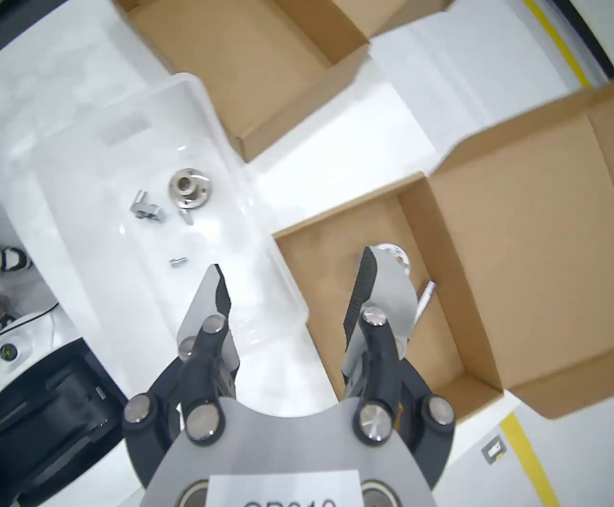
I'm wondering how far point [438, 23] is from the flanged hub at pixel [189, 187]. 146.7 cm
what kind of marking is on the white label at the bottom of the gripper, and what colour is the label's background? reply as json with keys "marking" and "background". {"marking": "printed text", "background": "white"}
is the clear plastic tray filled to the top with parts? no, it's mostly empty
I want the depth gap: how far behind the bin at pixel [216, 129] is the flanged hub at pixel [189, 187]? 6.8 cm
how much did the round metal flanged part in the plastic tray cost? i can't tell what it cost from a photo.
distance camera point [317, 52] 34.3 cm
